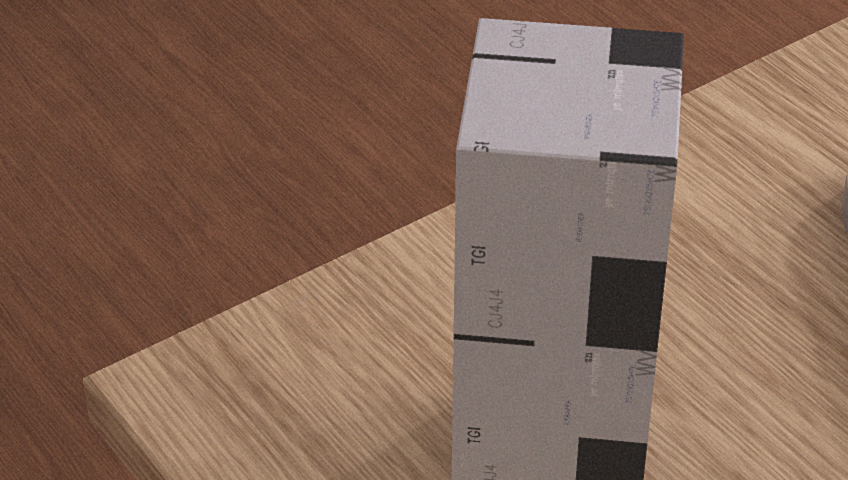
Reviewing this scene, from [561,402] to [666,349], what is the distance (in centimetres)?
13.6

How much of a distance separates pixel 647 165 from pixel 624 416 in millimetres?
117

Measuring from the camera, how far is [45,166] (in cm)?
196.8

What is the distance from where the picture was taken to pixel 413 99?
2.044m

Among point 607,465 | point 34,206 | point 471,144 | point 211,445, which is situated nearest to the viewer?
point 471,144

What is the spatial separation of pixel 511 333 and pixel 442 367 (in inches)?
5.52

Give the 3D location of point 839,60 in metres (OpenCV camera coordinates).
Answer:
(0.203, -0.088, 1.016)

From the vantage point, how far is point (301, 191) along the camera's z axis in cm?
194.1

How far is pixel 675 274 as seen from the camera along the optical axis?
903mm

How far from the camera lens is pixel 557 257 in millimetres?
698

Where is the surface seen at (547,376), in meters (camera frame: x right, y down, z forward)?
(0.044, 0.048, 0.736)

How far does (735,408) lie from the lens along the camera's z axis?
84.4cm

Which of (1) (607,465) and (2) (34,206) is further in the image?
(2) (34,206)

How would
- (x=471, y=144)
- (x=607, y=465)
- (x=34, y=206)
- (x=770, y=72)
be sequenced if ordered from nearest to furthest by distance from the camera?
(x=471, y=144) → (x=607, y=465) → (x=770, y=72) → (x=34, y=206)

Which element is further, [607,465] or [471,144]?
[607,465]

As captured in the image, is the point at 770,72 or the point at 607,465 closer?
the point at 607,465

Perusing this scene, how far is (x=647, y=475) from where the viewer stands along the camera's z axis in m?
0.817

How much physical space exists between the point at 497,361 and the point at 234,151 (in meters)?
1.274

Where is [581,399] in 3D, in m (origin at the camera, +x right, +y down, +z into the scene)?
(0.056, 0.057, 0.742)

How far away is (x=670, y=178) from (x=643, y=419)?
113 mm

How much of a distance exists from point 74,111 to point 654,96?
1404 mm

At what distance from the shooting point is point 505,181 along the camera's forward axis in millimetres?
678

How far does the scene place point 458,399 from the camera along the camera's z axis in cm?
75.0
